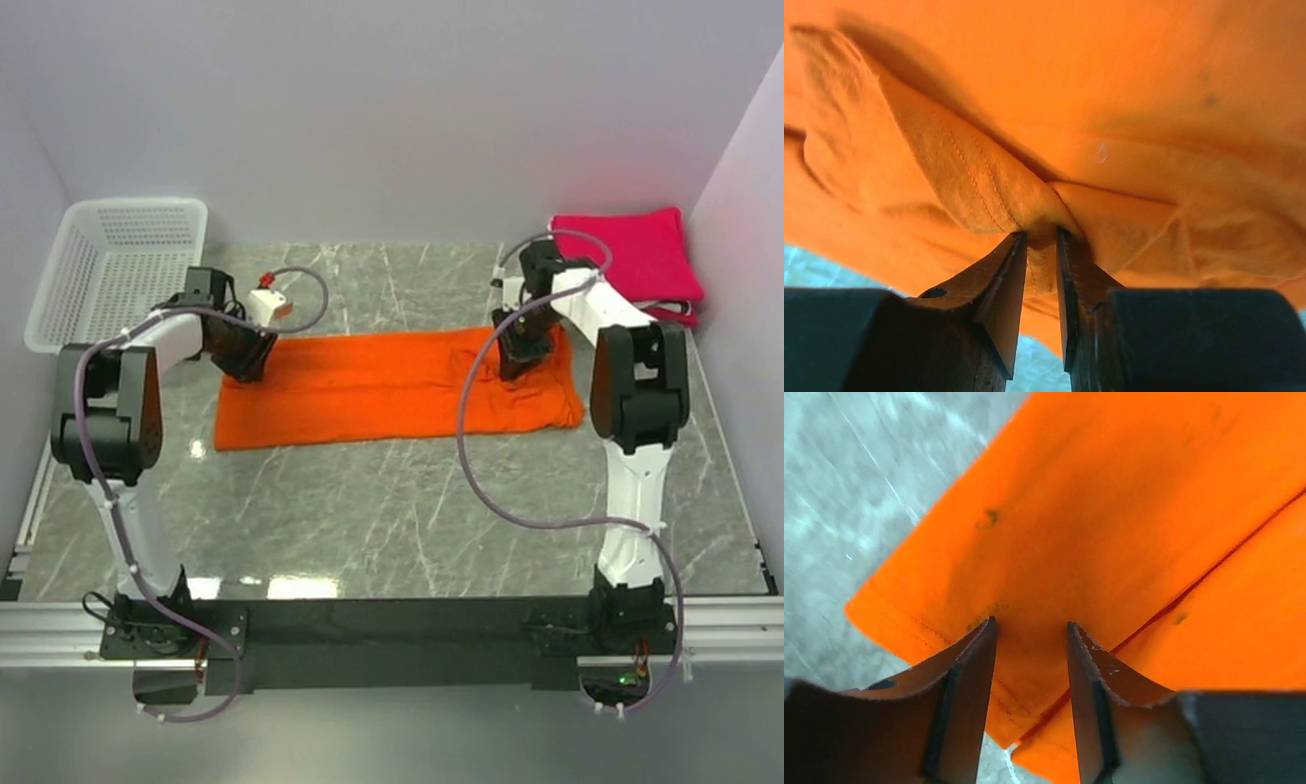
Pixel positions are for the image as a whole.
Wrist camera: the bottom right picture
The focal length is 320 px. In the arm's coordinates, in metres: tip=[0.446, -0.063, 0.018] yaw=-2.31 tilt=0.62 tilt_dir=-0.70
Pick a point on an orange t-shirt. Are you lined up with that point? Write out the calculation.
Orange t-shirt: pixel (1110, 515)
Going straight down, the gripper lands at: (1031, 626)
Offset right in the image ≈ 0.034 m
Offset up in the image ≈ 0.052 m
Image right, in the arm's axes = (cos(yaw), sin(yaw)) = (cos(-2.31), sin(-2.31)) = (-0.674, -0.739)
Image up, in the arm's axes = (-sin(yaw), cos(yaw)) = (0.739, -0.674)
Move = offset right · image right + offset up · image up = 0.034 · (-0.674, -0.739) + 0.052 · (0.739, -0.674) = (0.016, -0.060) m
New position = tip + move = (0.446, -0.063) + (0.016, -0.060) = (0.462, -0.123) m
Length of the move = √(0.016² + (-0.060)²) = 0.062 m
Lined up (within 0.02 m)? 0.062 ≥ 0.02, so no
